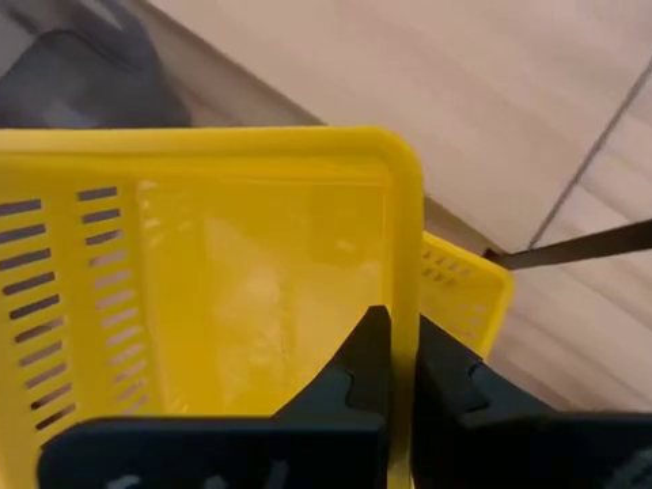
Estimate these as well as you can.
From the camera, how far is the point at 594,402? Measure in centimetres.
Approximately 24.8cm.

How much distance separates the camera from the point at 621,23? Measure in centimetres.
I'd estimate 24.1cm.

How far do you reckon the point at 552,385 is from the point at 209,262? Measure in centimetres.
That's roughly 20.9cm.

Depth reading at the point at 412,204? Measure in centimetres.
7.4cm, roughly.

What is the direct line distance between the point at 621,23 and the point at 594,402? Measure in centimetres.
Estimated: 22.1cm.

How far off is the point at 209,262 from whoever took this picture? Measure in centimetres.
The depth is 17.5cm.

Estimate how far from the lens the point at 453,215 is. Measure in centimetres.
Maybe 23.1cm.

